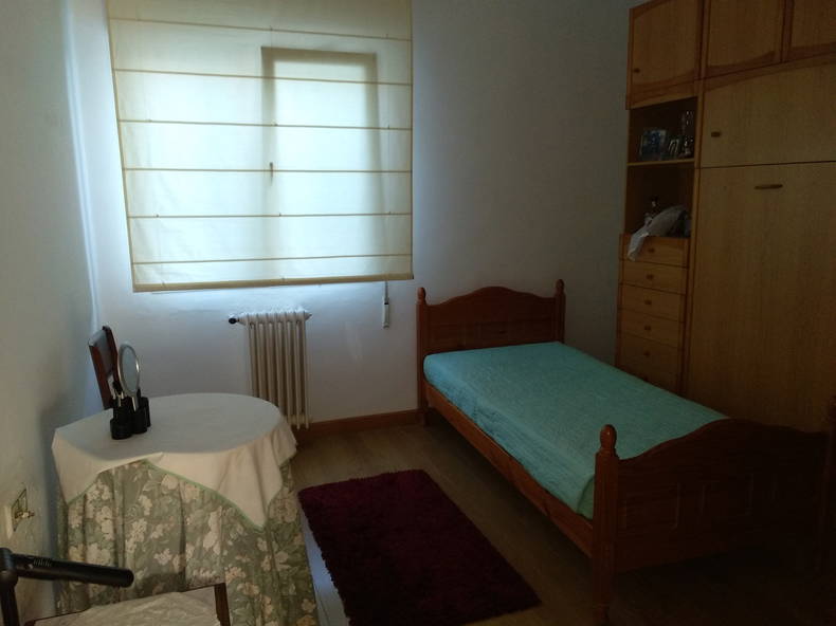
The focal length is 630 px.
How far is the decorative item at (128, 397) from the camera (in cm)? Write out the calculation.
Opposite edges: (125, 343), (125, 439)
True size ~ 27.9 cm
Size in pixels = 439 - 343 = 96 px
Distance = focal length * true size / size in pixels = 630 * 27.9 / 96 = 183.1 cm
